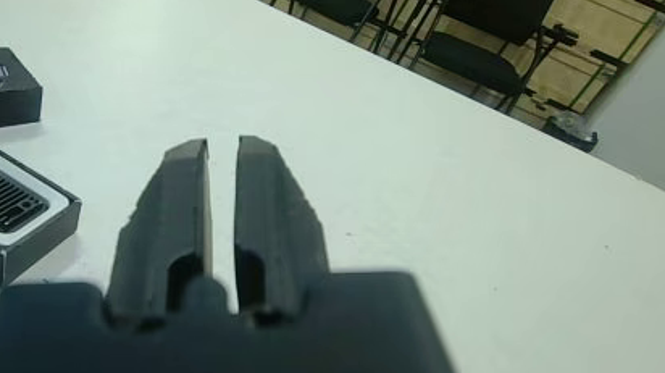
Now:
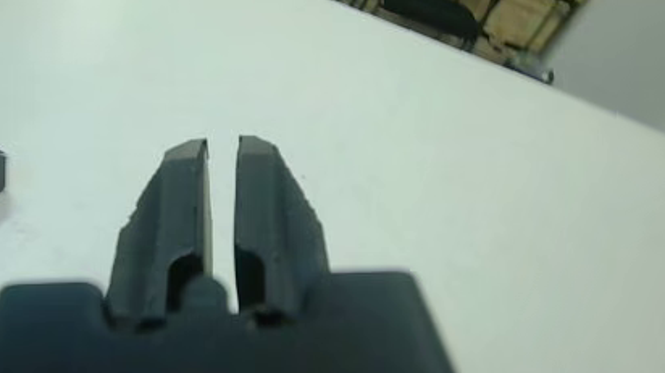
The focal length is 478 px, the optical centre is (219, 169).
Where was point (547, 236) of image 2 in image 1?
[594, 316]
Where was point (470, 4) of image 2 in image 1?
[513, 59]
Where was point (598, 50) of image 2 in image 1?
[644, 113]
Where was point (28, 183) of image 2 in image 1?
[95, 226]
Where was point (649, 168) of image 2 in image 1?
out of view
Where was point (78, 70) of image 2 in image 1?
[141, 116]
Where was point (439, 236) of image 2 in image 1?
[485, 308]
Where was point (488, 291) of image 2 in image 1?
[533, 370]
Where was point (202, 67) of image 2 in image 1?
[255, 119]
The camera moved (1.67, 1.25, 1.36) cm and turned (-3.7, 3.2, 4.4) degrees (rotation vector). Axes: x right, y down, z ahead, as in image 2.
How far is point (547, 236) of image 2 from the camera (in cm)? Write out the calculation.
Match in image 1: (594, 316)
Lens distortion: small
With the camera's turn undone = (594, 316) rotated by (3.7, -3.2, -4.4) degrees = (556, 251)
Disparity in y = 251 - 236 = 15 px
Pixels from centre = 251 - 169 = 82 px
Depth = (focal length * move down - pixels from centre * move ahead) / disparity = (478 * 1.25 - 82 * 1.36) / 15 = (597.5 - 111.52) / 15 = 485.98 / 15 = 32.4 cm
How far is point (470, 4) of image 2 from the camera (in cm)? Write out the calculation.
Match in image 1: (513, 59)
Lens distortion: small
With the camera's turn undone = (513, 59) rotated by (3.7, -3.2, -4.4) degrees = (472, 9)
Disparity in y = 9 - 4 = 5 px, too small to triangulate
Estimated depth ~ 229.8 cm
